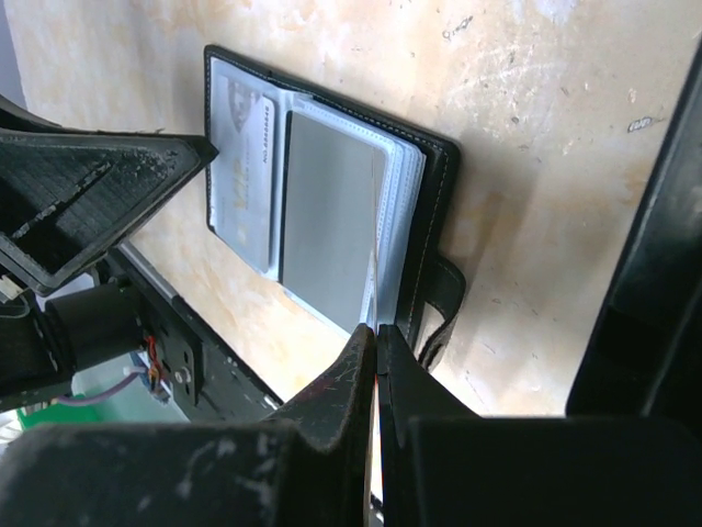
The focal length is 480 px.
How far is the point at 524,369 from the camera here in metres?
0.162

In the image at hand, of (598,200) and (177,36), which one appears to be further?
(177,36)

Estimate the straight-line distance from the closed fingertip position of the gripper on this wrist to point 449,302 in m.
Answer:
0.037

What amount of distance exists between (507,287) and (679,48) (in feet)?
0.272

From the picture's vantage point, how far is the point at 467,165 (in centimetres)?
15.5

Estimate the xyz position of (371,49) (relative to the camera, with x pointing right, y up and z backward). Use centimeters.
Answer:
(0.8, 7.7, -17.1)

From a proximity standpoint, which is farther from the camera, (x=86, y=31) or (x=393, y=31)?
(x=86, y=31)

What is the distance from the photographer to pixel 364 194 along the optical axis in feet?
0.590

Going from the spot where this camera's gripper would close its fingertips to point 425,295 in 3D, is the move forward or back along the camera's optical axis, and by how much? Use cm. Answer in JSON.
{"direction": "forward", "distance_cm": 3.3}

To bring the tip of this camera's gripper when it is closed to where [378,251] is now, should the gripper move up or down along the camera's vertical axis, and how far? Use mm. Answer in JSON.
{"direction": "up", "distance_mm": 26}

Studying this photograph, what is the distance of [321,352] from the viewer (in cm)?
25.5

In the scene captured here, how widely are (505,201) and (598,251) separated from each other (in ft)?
0.107

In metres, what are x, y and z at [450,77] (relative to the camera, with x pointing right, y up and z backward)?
(0.032, 0.060, -0.151)

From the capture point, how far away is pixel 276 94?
20.2 cm

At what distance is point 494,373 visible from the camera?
0.172 metres

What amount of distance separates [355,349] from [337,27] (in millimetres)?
127

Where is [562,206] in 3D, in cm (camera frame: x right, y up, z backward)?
(6.3, 1.7, -13.6)

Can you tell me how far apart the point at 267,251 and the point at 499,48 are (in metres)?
0.144

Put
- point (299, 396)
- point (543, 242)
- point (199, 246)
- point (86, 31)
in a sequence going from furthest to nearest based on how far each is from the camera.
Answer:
1. point (86, 31)
2. point (199, 246)
3. point (543, 242)
4. point (299, 396)

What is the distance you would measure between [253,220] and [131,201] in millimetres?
54

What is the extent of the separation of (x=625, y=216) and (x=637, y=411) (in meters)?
0.082

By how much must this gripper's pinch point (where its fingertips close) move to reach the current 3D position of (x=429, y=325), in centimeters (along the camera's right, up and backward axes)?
(2.2, -0.3, -3.8)

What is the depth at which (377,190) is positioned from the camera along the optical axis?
6.84 inches

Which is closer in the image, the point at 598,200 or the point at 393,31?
the point at 598,200

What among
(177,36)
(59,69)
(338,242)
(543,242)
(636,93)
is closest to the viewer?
(636,93)

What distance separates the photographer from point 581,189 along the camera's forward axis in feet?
0.426

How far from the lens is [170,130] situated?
305 mm
